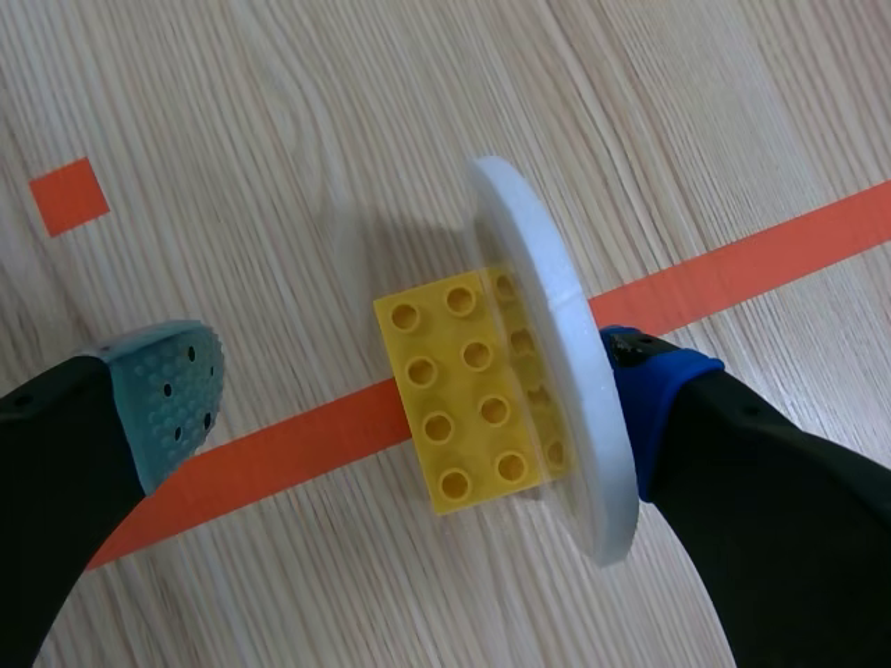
I'd like the distance from the camera to the small orange square near (70, 198). (in centimeters) Answer: 17.5 cm
How wide is the small orange square near (70, 198), so I know how far to open the claw (centimeters)? Answer: 2.0 cm
